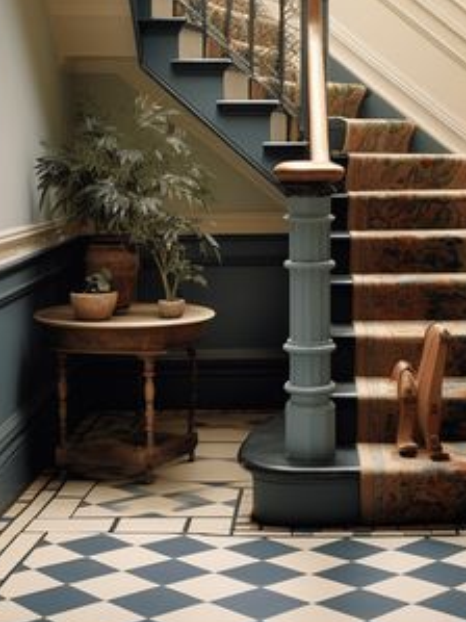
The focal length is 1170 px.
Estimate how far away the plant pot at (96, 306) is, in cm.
479.7
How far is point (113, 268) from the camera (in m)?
5.176
